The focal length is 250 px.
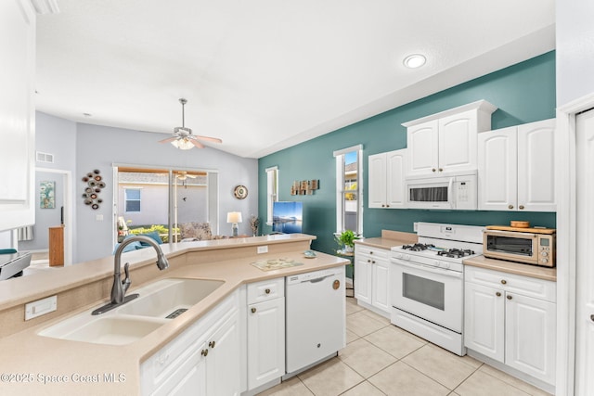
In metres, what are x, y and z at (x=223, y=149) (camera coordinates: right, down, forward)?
(-2.04, -1.33, 6.96)

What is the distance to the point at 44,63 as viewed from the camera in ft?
9.80

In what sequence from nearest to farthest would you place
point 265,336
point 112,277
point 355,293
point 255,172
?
point 112,277
point 265,336
point 355,293
point 255,172

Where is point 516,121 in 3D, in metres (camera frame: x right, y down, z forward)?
(2.14, -0.75, 2.45)

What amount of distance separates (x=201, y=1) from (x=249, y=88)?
1396mm

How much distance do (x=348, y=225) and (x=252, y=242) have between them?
2432 mm

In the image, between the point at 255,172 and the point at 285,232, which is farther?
the point at 255,172

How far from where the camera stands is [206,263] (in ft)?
7.30

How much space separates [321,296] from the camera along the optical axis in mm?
2148

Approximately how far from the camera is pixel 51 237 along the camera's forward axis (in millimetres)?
5438

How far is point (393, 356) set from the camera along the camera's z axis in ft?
7.70

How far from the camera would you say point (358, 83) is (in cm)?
297

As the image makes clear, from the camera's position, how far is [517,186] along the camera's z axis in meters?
2.22

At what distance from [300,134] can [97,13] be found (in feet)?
11.0

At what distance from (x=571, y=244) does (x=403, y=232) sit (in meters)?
1.90

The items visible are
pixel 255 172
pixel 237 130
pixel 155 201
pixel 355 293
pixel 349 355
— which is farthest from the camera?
pixel 255 172

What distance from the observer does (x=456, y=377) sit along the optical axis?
206cm

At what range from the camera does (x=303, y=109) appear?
3.85m

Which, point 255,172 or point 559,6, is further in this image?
point 255,172

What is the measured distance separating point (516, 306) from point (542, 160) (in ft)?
3.95

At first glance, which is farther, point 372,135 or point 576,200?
point 372,135

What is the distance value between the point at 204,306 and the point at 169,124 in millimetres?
5209

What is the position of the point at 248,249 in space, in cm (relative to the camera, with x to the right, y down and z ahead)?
(-48, 50, 248)
